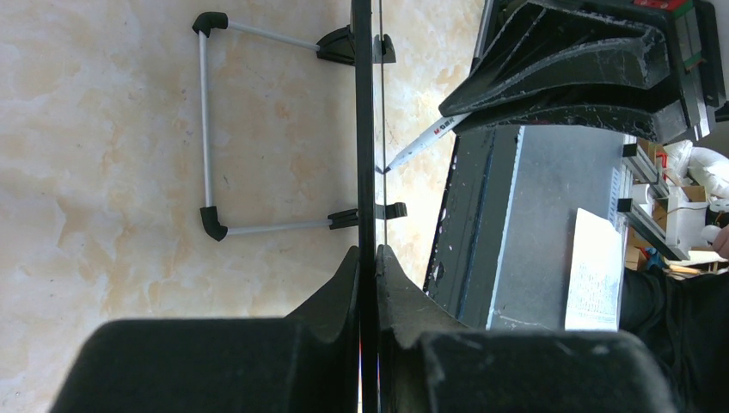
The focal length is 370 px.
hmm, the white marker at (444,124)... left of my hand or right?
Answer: Right, as far as I can tell.
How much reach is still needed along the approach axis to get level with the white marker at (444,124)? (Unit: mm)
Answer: 114 mm from the fingertips.
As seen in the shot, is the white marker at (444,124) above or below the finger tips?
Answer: In the shot, the white marker at (444,124) is above the finger tips.
